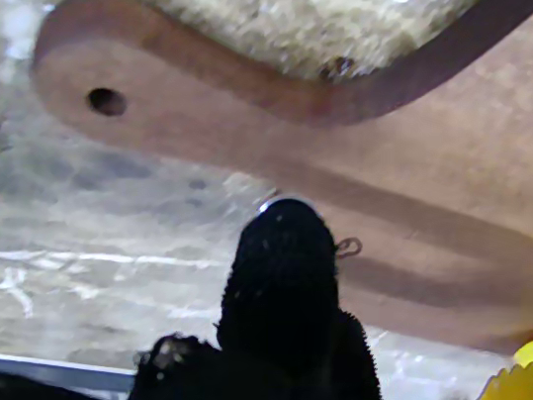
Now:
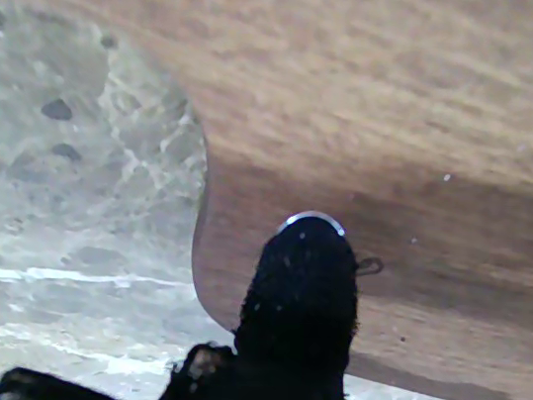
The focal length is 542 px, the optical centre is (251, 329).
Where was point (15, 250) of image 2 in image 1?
[135, 247]
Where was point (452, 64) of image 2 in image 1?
[422, 191]
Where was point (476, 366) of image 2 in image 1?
[429, 315]
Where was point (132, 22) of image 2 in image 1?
[268, 172]
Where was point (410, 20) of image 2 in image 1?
[403, 176]
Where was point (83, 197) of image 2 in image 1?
[194, 222]
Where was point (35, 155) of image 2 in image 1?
[172, 202]
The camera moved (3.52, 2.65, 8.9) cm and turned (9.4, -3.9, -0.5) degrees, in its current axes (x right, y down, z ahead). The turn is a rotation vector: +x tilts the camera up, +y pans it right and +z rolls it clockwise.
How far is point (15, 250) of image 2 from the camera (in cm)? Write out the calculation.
Match in image 1: (135, 247)
Lens distortion: small
Without the rotation = (135, 247) rotated by (-9.4, 3.9, 0.5) degrees = (175, 336)
Disparity in x = 175 - 15 = 160 px
Pixels from centre = 175 - 251 = -76 px
Depth = (focal length · move right - pixels from centre · move ahead) / disparity = (542 · 3.52 - (-76) · 8.9) / 160 = (1907.84 - (-676.4)) / 160 = 2584.24 / 160 = 16.2 cm
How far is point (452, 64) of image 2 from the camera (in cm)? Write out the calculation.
Match in image 1: (422, 191)
Lens distortion: small
Without the rotation = (422, 191) rotated by (-9.4, 3.9, 0.5) degrees = (459, 282)
Disparity in y = 282 - 64 = 218 px
Pixels from centre = 282 - 329 = -47 px
Depth = (focal length · move down - pixels from centre · move ahead) / disparity = (542 · 2.65 - (-47) · 8.9) / 218 = (1436.3 - (-418.3)) / 218 = 1854.6 / 218 = 8.5 cm
